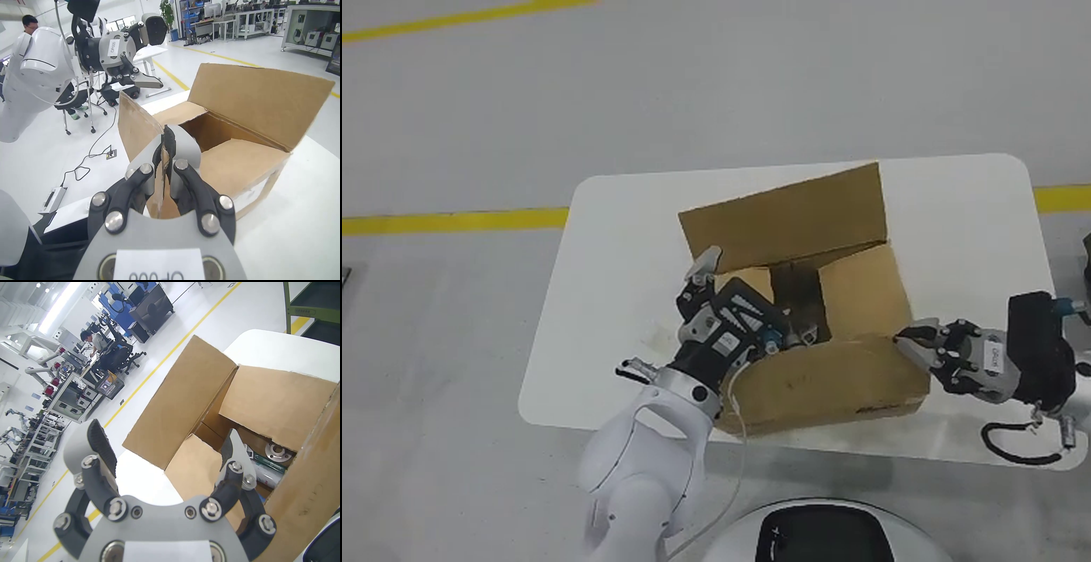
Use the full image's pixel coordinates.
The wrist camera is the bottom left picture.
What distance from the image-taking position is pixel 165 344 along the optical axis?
8.048 ft

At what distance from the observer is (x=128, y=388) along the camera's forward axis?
8.411 ft

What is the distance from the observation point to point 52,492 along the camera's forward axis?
273.1cm

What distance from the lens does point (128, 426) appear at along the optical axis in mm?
1951

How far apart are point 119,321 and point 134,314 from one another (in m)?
1.199

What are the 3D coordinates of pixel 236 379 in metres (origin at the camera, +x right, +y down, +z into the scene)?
(0.164, -0.101, 0.290)

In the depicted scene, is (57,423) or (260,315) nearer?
(260,315)

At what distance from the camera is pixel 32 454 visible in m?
3.638

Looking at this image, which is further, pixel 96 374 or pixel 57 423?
pixel 57 423

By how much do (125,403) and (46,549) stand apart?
9.746 feet

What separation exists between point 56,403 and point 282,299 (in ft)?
14.300

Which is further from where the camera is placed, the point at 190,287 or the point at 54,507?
the point at 190,287

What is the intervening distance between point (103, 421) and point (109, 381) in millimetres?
838

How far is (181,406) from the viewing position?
0.301m

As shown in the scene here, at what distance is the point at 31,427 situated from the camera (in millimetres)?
3979

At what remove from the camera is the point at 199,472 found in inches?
9.87

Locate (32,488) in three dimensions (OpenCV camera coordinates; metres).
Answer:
(-4.187, 2.052, 3.634)

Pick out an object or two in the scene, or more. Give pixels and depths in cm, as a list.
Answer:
- box (186, 393): 29.8 cm
- metal flange (277, 451): 30.3 cm
